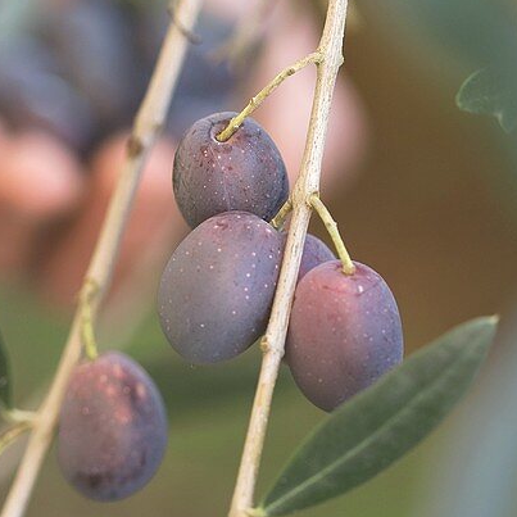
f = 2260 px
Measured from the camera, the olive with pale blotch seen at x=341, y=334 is 0.29 m away.
